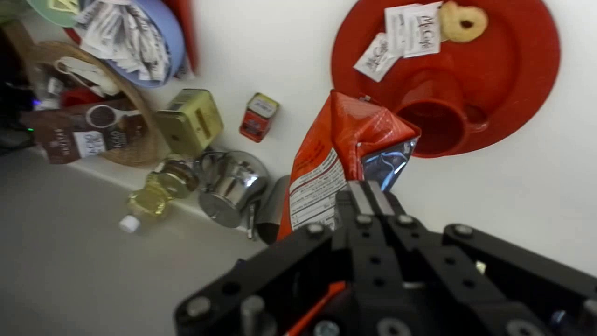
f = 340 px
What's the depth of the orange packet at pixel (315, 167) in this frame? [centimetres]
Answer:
Along the camera's viewing axis, the orange packet at pixel (315, 167) is 20.0 centimetres out.
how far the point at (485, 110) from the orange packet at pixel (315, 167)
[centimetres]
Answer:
As the crow flies, the point at (485, 110) to the orange packet at pixel (315, 167) is 35.7 centimetres.
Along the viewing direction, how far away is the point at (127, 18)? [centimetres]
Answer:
In camera coordinates, the point at (127, 18) has a depth of 45.4 centimetres.
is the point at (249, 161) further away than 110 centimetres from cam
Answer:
No
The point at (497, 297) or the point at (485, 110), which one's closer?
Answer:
From the camera's viewpoint, the closer of the point at (485, 110) and the point at (497, 297) is the point at (497, 297).
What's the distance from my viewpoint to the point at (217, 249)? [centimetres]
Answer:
Measured from the camera, the point at (217, 249) is 67.4 centimetres away.
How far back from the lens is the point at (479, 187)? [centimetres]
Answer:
The depth of the point at (479, 187) is 55.1 centimetres.
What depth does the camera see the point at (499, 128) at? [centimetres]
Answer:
From where the picture was taken, the point at (499, 128) is about 45.0 centimetres away.
